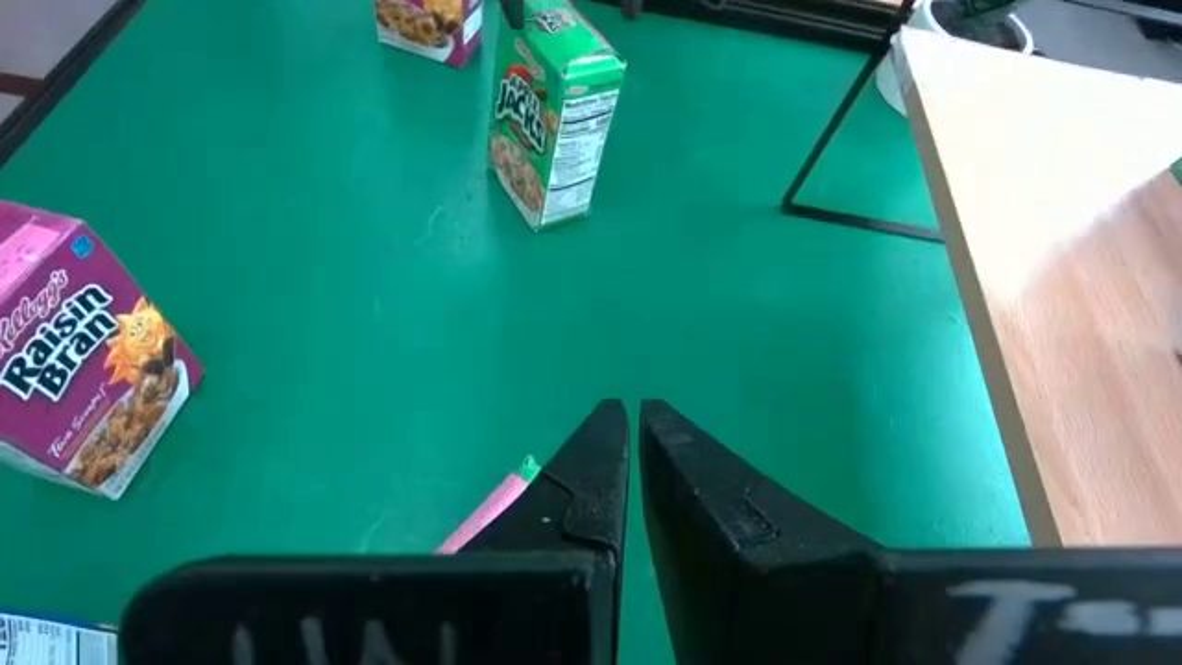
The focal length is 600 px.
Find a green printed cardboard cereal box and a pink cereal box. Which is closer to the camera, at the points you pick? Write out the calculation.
Green printed cardboard cereal box: at (560, 65), depth ≈ 30.4 cm
Pink cereal box: at (425, 26), depth ≈ 45.6 cm
Depths: 30.4 < 45.6
Closer to the camera: green printed cardboard cereal box
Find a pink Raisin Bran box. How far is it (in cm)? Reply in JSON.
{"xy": [100, 370], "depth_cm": 24.4}
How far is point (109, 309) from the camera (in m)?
0.241
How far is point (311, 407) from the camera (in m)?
0.316
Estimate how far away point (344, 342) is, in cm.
33.8
